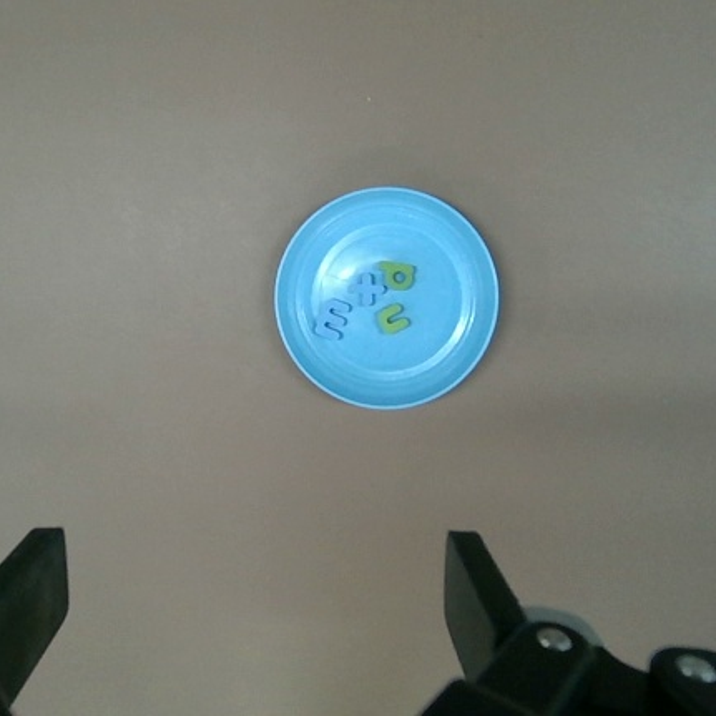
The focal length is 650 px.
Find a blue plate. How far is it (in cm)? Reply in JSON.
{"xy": [426, 359], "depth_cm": 59.3}
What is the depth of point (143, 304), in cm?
64.4
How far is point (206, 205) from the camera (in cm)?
62.5
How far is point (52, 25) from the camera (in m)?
0.64
